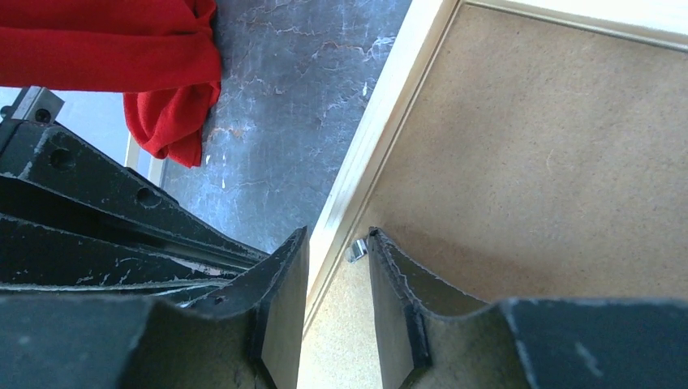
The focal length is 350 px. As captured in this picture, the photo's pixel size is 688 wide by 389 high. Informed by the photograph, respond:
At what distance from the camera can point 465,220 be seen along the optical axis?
0.12 metres

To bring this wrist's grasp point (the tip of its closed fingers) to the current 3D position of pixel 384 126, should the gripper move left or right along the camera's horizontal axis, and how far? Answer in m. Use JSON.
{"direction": "right", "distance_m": 0.019}

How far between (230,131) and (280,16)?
103 millimetres

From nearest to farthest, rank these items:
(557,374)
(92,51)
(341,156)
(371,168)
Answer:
(557,374), (371,168), (341,156), (92,51)

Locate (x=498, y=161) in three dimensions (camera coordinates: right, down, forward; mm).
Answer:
(52, -11, 116)

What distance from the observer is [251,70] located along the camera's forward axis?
27.4cm

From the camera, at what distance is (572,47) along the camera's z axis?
100mm

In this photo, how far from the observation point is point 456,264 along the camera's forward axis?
12.5 centimetres

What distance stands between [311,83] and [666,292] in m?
0.18

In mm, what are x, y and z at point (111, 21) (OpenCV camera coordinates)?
(-165, -125, 249)

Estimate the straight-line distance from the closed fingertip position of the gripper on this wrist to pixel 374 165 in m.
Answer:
0.03

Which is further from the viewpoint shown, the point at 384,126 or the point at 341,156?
the point at 341,156

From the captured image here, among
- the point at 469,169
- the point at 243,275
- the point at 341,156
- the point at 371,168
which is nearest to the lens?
the point at 243,275

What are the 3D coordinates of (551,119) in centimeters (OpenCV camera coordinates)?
(6.2, -2.3, 10.4)

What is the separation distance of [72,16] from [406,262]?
28.0 cm

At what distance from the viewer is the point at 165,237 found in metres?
0.15

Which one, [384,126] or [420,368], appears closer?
[420,368]

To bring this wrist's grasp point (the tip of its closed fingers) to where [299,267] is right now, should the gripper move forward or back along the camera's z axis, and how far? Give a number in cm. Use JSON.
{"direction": "back", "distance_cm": 3.8}

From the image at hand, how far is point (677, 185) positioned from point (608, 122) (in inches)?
0.85

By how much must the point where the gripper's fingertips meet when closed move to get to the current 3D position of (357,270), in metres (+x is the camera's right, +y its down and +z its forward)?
(0.009, 0.018, 0.015)

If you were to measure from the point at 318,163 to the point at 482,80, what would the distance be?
0.351 feet

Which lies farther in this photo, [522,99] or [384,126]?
[384,126]

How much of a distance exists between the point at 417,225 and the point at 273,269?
0.07m

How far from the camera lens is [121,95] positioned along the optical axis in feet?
1.53

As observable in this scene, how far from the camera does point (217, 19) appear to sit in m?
0.33

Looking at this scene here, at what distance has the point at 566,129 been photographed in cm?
10.1

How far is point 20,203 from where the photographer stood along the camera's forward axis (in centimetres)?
11.6
